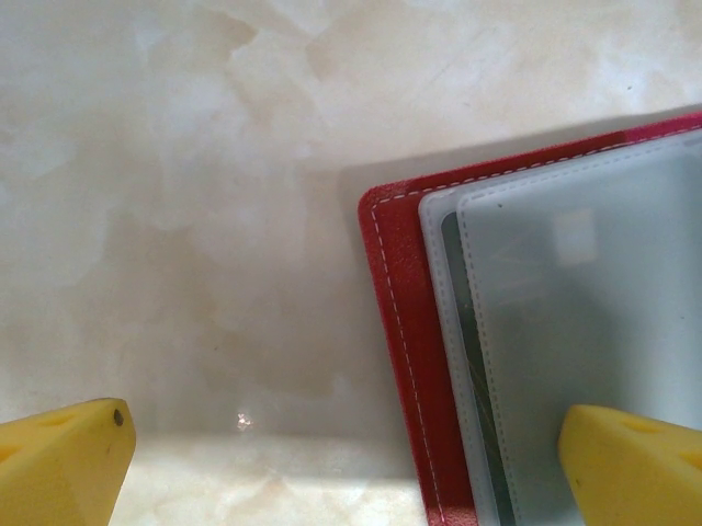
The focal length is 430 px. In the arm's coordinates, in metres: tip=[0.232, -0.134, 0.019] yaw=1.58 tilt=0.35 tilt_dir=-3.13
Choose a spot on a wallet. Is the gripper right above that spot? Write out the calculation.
Wallet: pixel (538, 282)
Going straight down, the gripper lands at: (347, 404)
Gap right in the picture ≈ 0.038 m
Gap up in the picture ≈ 0.032 m
Picture right, in the arm's axes = (cos(yaw), sin(yaw)) = (cos(1.58), sin(1.58)) = (-0.009, 1.000)
Picture up, in the arm's axes = (-sin(yaw), cos(yaw)) = (-1.000, -0.009)
Move = gap right × picture right + gap up × picture up = 0.038 × (-0.009, 1.000) + 0.032 × (-1.000, -0.009) = (-0.032, 0.038) m
Goal = tip + move = (0.232, -0.134) + (-0.032, 0.038) = (0.200, -0.096) m
Length of the move = √((-0.032)² + 0.038²) = 0.050 m
Lined up (within 0.02 m)? 0.050 ≥ 0.02, so no
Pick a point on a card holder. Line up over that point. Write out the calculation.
Card holder: pixel (584, 246)
Going straight down, the gripper lands at: (347, 404)
Gap right in the picture ≈ 0.046 m
Gap up in the picture ≈ 0.040 m
Picture right, in the arm's axes = (cos(yaw), sin(yaw)) = (cos(1.58), sin(1.58)) = (-0.009, 1.000)
Picture up, in the arm's axes = (-sin(yaw), cos(yaw)) = (-1.000, -0.009)
Move = gap right × picture right + gap up × picture up = 0.046 × (-0.009, 1.000) + 0.040 × (-1.000, -0.009) = (-0.040, 0.046) m
Goal = tip + move = (0.232, -0.134) + (-0.040, 0.046) = (0.192, -0.088) m
Length of the move = √((-0.040)² + 0.046²) = 0.061 m
Lined up before moving (within 0.02 m)? 0.061 ≥ 0.02, so no
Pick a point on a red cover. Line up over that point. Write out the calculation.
Red cover: pixel (388, 216)
Going straight down, the gripper lands at: (347, 404)
Gap right in the picture ≈ 0.008 m
Gap up in the picture ≈ 0.045 m
Picture right, in the arm's axes = (cos(yaw), sin(yaw)) = (cos(1.58), sin(1.58)) = (-0.009, 1.000)
Picture up, in the arm's axes = (-sin(yaw), cos(yaw)) = (-1.000, -0.009)
Move = gap right × picture right + gap up × picture up = 0.008 × (-0.009, 1.000) + 0.045 × (-1.000, -0.009) = (-0.045, 0.008) m
Goal = tip + move = (0.232, -0.134) + (-0.045, 0.008) = (0.187, -0.126) m
Length of the move = √((-0.045)² + 0.008²) = 0.046 m
Lined up before moving (within 0.02 m)? 0.046 ≥ 0.02, so no
